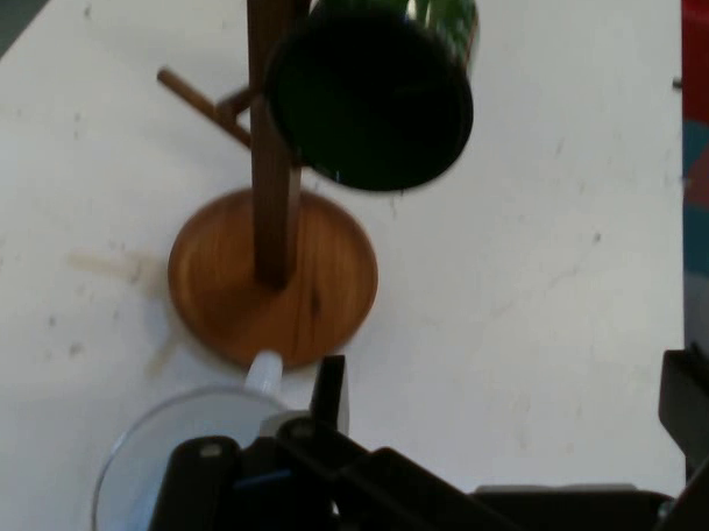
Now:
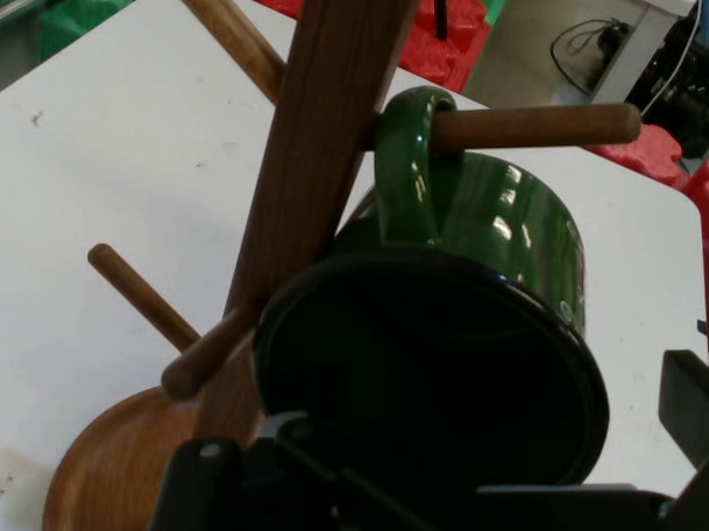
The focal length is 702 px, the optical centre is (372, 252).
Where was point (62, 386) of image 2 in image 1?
[159, 205]
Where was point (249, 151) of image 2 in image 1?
hidden
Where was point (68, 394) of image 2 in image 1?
[165, 210]
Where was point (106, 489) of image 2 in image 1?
[207, 263]
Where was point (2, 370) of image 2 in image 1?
[115, 201]
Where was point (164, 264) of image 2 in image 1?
hidden
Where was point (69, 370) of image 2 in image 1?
[161, 195]
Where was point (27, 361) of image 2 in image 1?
[130, 192]
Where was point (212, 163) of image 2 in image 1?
[233, 23]
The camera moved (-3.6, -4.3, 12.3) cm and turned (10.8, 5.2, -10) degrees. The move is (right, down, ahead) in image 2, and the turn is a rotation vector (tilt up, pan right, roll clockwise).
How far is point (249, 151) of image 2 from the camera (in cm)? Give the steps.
In image 1: hidden, so can't triangulate
Depth by eye ≈ 58.7 cm
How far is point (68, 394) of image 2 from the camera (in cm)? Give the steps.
In image 1: (165, 210)
Lens distortion: small
Corrected for the turn = (165, 210) rotated by (-10.8, -5.2, 10) degrees = (93, 301)
Disparity in y = 301 - 394 = -93 px
Pixels from centre = 301 - 252 = 49 px
Depth = (focal length * move down - pixels from centre * move ahead) / disparity = (702 * (-4.3) - 49 * 12.3) / (-93) = (-3018.6 - 602.7) / (-93) = -3621.3 / (-93) = 38.9 cm
